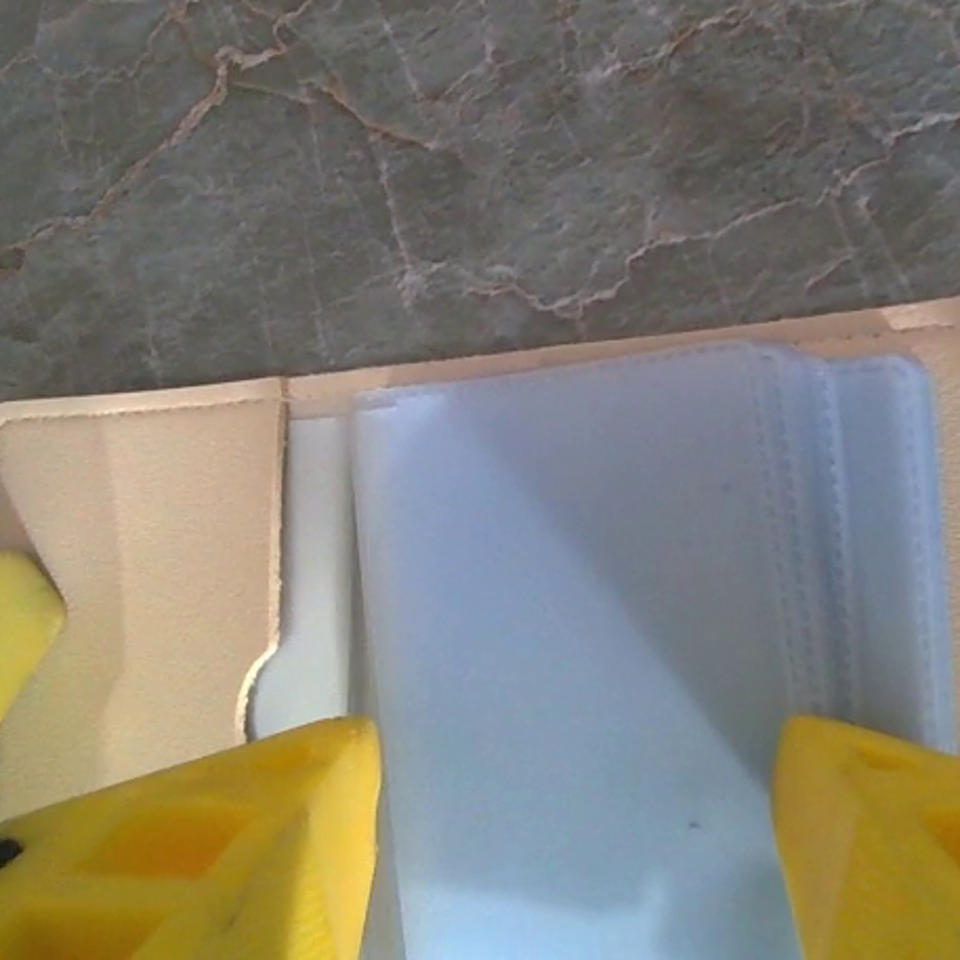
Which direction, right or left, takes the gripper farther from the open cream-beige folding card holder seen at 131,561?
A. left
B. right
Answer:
B
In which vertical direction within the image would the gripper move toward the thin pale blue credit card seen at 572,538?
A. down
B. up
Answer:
B
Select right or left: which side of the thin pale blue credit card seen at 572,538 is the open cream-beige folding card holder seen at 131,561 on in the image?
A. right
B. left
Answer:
B
